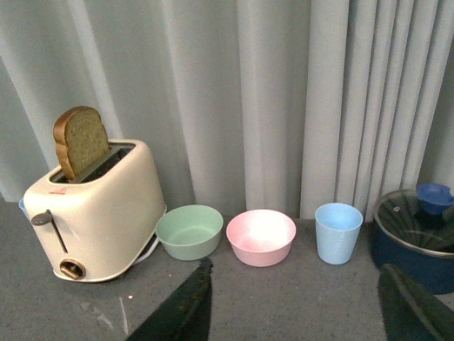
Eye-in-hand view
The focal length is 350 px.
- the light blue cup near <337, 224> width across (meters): 0.062
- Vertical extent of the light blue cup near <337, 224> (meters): 0.079
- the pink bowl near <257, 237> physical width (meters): 0.110
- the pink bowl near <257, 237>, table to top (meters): 0.043
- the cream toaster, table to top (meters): 0.160
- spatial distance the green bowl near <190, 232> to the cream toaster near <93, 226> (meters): 0.189
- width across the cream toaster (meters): 0.207
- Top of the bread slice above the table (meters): 0.235
